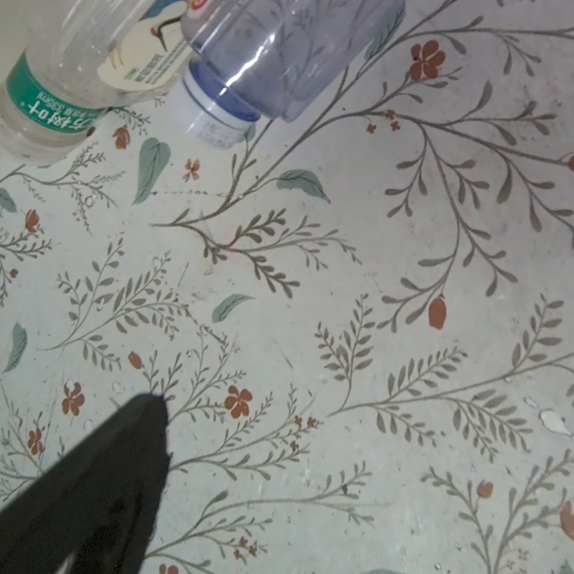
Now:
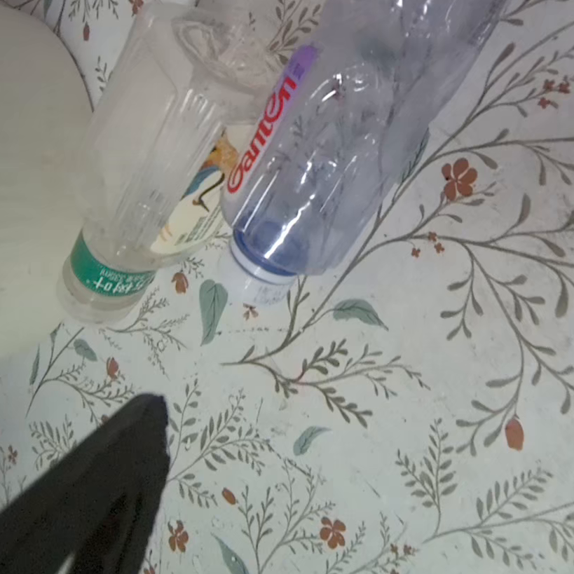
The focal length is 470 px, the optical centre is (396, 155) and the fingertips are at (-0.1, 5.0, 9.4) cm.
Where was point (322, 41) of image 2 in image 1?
out of view
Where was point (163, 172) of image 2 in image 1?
out of view
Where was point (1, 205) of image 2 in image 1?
out of view
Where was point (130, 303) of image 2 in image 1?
[64, 146]
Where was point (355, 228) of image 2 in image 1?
[316, 94]
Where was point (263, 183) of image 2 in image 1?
[230, 3]
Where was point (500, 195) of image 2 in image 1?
[464, 80]
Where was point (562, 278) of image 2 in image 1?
[509, 165]
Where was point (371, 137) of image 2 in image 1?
[347, 8]
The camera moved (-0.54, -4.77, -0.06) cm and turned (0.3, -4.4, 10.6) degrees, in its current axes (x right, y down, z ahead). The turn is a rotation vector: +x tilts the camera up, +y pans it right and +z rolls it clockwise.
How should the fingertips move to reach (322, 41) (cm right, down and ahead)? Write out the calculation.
Match in image 1: out of view, so can't triangulate
Depth ≈ 15.6 cm
Right of the camera ≈ -2.5 cm
Down from the camera ≈ -3.5 cm
Offset = (right, down, depth) - fingertips = (-2.5, -3.5, 15.6) - (-0.1, 5.0, 9.4) = (-2.4, -8.5, 6.2) cm
Between the fingers? no
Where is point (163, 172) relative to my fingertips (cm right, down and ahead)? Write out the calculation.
Match in image 1: out of view, so can't triangulate
Depth ≈ 18.3 cm
Right of the camera = (x - centre x) × depth / focal length = (163 - 396) × 18.3 / 470 = -9.1 cm
Down from the camera = (y - centre y) × depth / focal length = (172 - 155) × 18.3 / 470 = 0.7 cm
Offset = (right, down, depth) - fingertips = (-9.1, 0.7, 18.3) - (-0.1, 5.0, 9.4) = (-9.0, -4.3, 8.9) cm
Between the fingers? no
